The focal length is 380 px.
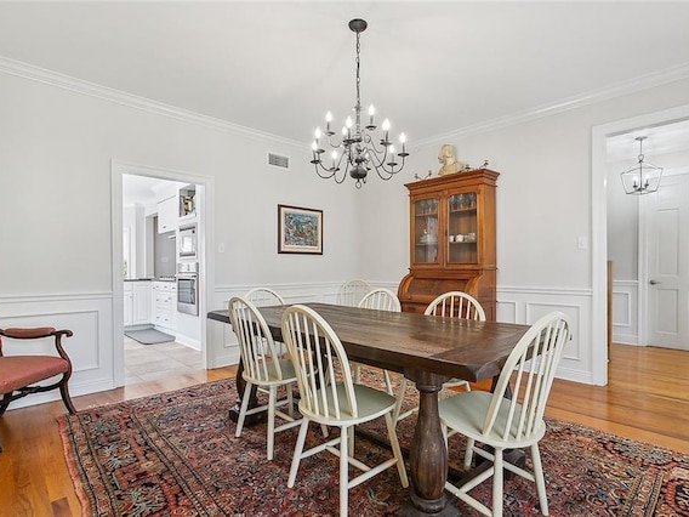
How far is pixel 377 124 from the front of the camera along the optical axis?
13.4 feet

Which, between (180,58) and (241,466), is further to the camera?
(180,58)

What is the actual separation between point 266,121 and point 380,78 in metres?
1.51

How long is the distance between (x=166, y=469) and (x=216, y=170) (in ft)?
9.55

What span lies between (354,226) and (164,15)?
3.47 meters

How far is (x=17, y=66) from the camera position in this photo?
9.80 ft

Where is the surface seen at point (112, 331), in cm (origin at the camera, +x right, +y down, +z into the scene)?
(-203, 64, 347)

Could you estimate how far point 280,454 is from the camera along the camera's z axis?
220cm

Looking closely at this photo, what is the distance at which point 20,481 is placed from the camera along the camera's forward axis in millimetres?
1994

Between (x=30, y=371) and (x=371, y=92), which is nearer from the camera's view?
(x=30, y=371)

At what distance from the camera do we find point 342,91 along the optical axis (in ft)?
10.9

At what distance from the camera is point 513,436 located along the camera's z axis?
4.89ft

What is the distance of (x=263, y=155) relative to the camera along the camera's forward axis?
4500 millimetres

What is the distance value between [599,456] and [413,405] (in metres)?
1.19

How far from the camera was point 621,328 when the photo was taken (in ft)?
16.7

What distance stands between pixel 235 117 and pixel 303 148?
3.43 ft

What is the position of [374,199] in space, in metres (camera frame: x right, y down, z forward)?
(0.42, -0.81, 5.30)

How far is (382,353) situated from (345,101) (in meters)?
2.64

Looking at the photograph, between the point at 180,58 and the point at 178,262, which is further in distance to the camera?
the point at 178,262

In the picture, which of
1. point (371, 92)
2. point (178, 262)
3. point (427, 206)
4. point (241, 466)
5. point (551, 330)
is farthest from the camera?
point (178, 262)

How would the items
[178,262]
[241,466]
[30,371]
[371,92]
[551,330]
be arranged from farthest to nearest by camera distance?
[178,262], [371,92], [30,371], [241,466], [551,330]

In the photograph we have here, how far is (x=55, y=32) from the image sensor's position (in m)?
2.57

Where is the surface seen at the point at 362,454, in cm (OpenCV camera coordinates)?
(10, 110, 216)
